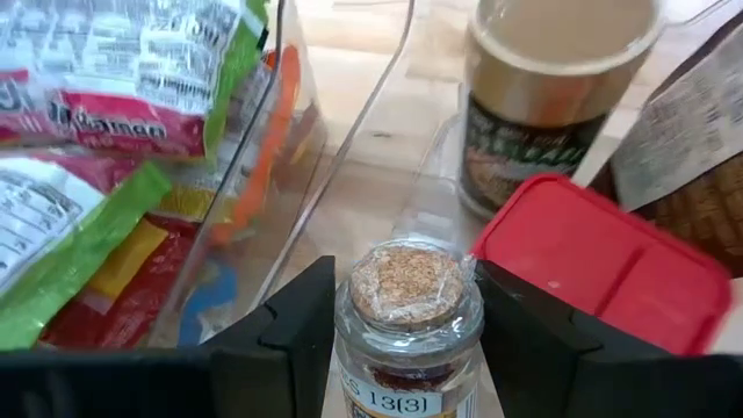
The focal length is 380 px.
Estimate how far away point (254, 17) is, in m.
0.17
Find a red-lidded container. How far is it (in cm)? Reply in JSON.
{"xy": [578, 247], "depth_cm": 11.5}
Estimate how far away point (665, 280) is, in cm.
10.7
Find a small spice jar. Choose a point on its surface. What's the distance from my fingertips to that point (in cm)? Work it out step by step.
Where the fingertips would meet: pixel (409, 275), depth ≈ 10.9 cm
Small spice jar: pixel (409, 301), depth ≈ 8.7 cm
Ahead = object depth - fingertip depth = 8.7 - 10.9 = -2.2 cm
Right of the fingertips ≈ -0.2 cm
Down from the fingertips ≈ 0.2 cm
Distance = √(ahead² + right² + down²) = √((-2.2)² + (-0.2)² + 0.2²) = 2.2 cm
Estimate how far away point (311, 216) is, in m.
0.23
